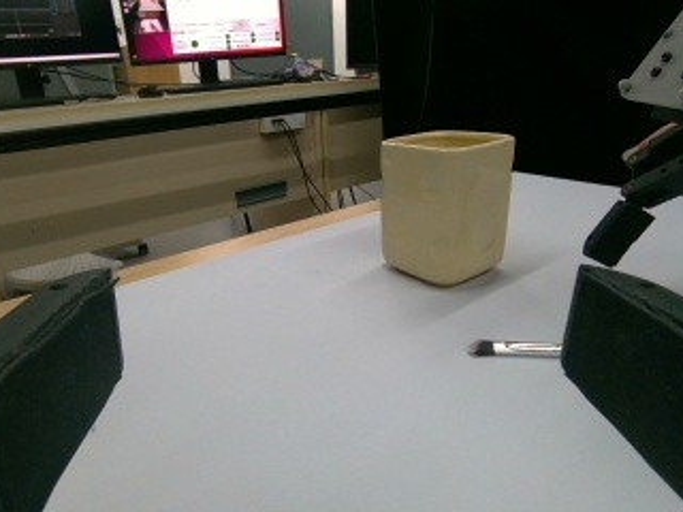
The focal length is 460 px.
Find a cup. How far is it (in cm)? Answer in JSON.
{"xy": [445, 167], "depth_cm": 32.7}
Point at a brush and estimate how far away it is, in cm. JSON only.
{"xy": [483, 346], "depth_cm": 28.6}
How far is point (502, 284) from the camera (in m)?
0.37
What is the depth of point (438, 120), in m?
1.52
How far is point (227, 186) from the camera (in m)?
1.61
